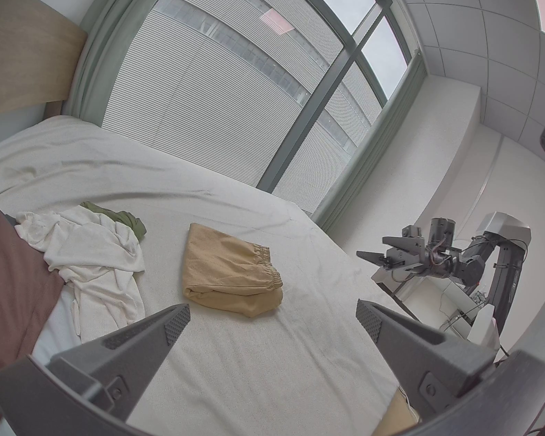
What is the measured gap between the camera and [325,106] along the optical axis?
136.2cm

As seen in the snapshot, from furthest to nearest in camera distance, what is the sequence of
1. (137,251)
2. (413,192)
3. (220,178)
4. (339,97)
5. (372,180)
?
(372,180) → (413,192) → (339,97) → (220,178) → (137,251)

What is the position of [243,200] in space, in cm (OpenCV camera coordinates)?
(-16.4, -10.0, 99.9)

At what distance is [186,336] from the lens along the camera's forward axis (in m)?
0.26

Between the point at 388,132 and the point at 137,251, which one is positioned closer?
the point at 137,251

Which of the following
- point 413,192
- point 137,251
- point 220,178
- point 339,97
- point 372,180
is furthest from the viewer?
point 372,180

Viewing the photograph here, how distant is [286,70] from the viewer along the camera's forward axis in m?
1.14

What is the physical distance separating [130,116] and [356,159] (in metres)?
2.01

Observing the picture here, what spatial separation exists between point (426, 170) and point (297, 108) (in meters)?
1.53

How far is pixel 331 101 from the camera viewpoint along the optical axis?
53.66 inches

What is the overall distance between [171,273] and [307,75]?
65.25 inches

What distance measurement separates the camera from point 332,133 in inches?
60.93

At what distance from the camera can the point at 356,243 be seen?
1.98 metres

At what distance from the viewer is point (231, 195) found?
960mm

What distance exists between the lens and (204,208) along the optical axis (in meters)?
0.66

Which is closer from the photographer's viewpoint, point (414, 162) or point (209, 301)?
point (209, 301)

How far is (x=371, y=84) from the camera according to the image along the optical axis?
1.46 meters

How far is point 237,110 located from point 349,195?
4.990 ft

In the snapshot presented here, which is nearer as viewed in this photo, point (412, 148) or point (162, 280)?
point (162, 280)

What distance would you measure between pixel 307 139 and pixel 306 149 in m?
0.09

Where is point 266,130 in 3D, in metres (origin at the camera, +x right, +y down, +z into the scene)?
(-0.044, -0.714, 1.370)

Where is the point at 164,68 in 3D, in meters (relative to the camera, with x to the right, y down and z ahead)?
(-0.654, -0.910, 0.775)

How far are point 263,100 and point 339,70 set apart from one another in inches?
29.44
